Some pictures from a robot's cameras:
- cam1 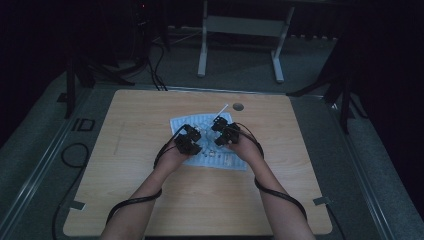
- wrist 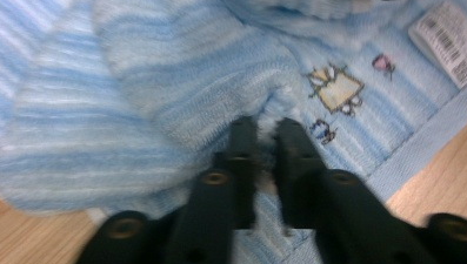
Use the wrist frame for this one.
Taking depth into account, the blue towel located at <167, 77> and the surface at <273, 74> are 4.9 cm apart.
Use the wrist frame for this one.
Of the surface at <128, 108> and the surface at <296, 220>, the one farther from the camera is the surface at <128, 108>.
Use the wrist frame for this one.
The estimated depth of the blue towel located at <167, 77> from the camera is 11.9 cm.
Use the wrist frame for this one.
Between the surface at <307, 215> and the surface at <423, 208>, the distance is 7.8 cm.
